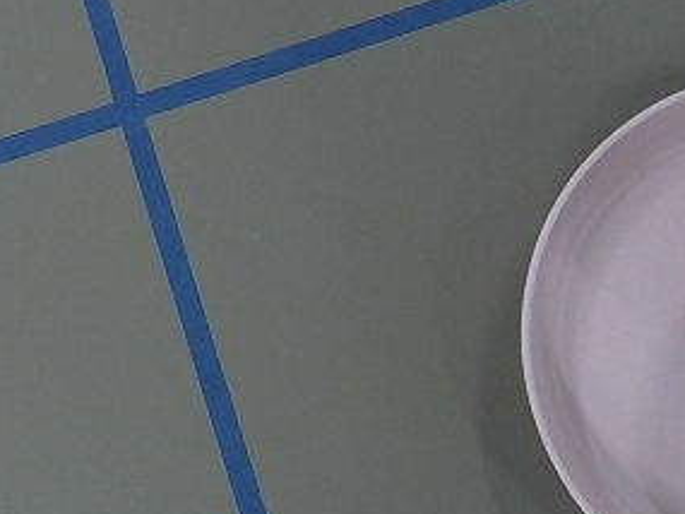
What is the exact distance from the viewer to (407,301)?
0.441 meters

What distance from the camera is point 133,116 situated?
0.445m

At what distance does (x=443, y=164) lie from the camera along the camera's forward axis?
1.455 ft

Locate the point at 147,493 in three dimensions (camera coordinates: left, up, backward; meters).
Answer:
(0.076, -0.092, -0.436)

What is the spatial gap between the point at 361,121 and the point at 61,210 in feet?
0.411

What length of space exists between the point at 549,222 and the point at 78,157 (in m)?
0.186

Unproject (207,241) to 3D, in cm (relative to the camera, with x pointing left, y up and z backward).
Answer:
(5.3, 0.6, -44.2)

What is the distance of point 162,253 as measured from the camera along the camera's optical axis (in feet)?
1.449

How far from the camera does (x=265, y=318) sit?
44.0 cm

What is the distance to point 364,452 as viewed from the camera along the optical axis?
0.437 m

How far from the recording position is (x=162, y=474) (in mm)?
436

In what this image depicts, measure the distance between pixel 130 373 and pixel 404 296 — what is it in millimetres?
112

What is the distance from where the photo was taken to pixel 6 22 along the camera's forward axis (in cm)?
44.7

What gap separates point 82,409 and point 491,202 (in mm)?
180

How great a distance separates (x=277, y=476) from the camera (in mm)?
437

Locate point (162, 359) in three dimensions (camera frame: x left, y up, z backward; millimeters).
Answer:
(71, -40, -439)

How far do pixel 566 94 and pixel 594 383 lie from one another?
11.3cm

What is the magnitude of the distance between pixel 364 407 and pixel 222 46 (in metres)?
0.154
